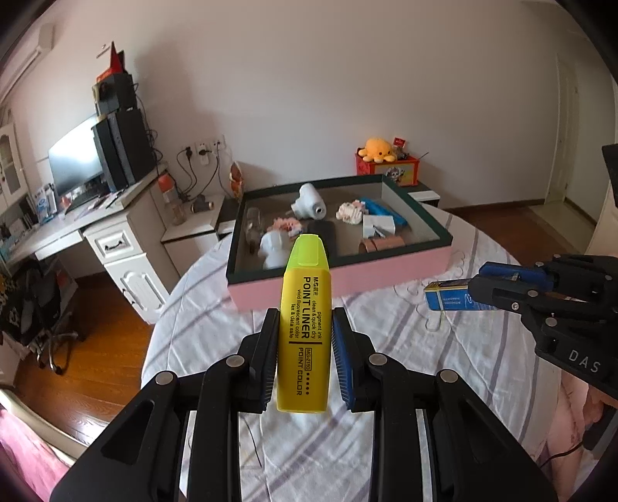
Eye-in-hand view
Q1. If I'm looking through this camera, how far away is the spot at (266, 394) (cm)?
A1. 7.2 cm

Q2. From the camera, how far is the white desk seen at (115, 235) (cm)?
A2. 76.7 cm

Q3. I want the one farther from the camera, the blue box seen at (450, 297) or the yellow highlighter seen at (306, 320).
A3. The blue box

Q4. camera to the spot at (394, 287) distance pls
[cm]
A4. 28.0 cm

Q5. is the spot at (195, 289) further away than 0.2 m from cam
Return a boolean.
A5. True

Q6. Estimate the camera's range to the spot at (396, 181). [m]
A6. 1.200 m

